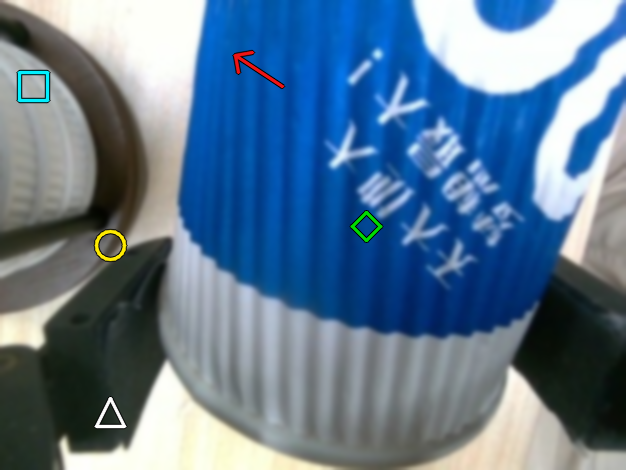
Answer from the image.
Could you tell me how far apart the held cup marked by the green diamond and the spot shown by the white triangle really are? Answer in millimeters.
The real-world distance between the held cup marked by the green diamond and the spot shown by the white triangle is approximately 45 mm.
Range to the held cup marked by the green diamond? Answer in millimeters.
The held cup marked by the green diamond appears at a camera distance of 44 mm.
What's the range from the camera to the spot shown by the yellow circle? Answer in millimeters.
The camera sees the spot shown by the yellow circle at a depth of 147 mm.
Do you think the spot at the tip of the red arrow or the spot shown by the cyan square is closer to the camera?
Of the spot at the tip of the red arrow and the spot shown by the cyan square, nearest the camera position is the spot at the tip of the red arrow.
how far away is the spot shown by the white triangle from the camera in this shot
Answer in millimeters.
The spot shown by the white triangle is at a depth of 58 mm.
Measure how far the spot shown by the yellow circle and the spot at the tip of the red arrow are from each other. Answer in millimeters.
The estimated distance from the spot at the tip of the red arrow to the spot shown by the yellow circle is 122 mm.
